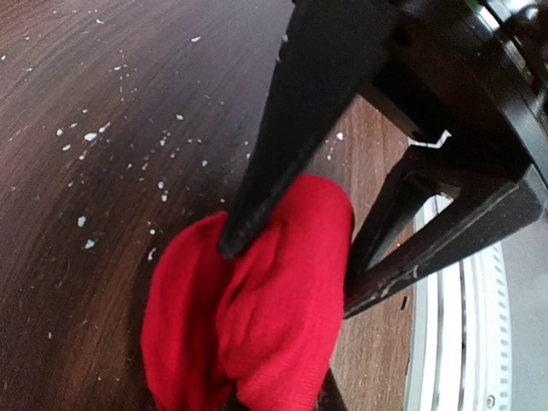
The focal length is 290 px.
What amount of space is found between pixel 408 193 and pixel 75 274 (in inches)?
5.04

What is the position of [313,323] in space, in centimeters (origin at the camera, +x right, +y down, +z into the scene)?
(0.8, 2.7, 6.7)

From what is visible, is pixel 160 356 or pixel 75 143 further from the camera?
pixel 75 143

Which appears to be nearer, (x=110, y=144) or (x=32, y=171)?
(x=32, y=171)

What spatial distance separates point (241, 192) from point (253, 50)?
0.515 ft

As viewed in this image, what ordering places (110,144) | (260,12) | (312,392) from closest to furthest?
(312,392)
(110,144)
(260,12)

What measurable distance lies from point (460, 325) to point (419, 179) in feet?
0.405

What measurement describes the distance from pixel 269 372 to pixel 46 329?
77 millimetres

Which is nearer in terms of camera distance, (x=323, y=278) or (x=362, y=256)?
(x=323, y=278)

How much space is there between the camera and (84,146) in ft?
0.332

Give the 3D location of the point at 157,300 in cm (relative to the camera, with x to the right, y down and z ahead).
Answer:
(-3.8, 2.7, 8.1)

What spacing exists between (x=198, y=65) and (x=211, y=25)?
0.056m

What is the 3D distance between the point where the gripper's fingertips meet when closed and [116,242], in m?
0.075

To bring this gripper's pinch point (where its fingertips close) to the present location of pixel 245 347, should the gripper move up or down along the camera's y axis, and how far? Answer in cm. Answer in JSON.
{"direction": "up", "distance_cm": 2.1}

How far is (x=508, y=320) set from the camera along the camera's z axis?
18.7 cm

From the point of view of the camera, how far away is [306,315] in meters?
0.066

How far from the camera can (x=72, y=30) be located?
121mm

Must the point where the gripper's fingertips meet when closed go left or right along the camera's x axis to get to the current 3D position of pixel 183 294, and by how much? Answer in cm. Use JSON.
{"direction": "left", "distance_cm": 3.1}

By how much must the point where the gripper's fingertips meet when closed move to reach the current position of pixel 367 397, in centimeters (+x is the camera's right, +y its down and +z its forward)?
(3.9, 3.2, 1.7)

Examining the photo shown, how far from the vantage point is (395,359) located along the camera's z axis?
126mm

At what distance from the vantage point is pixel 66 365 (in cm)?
6.8

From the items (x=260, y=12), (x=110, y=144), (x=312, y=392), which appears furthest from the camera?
(x=260, y=12)

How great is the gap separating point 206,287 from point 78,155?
3.11 inches

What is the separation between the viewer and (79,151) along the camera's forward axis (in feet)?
0.326

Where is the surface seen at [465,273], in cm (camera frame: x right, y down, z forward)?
(13.8, 4.5, 18.3)

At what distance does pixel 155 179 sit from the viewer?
11.1 cm

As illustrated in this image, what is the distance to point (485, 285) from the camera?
18.9cm
